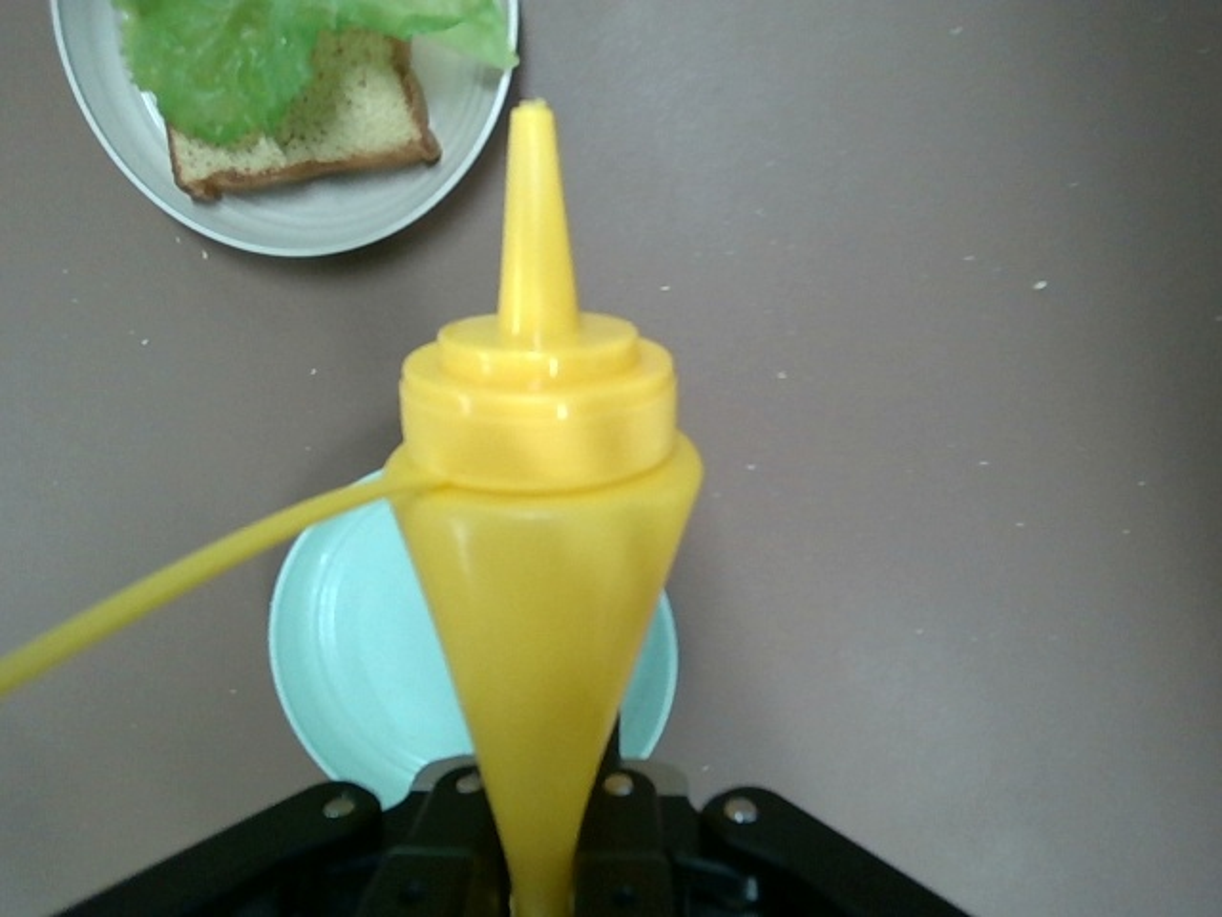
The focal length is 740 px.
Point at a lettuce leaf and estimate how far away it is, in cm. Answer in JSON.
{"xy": [222, 65], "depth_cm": 30.6}
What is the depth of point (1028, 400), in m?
0.352
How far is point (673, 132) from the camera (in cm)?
33.7
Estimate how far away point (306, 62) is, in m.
0.286
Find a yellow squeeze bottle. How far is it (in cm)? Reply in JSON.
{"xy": [537, 402], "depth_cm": 9.1}
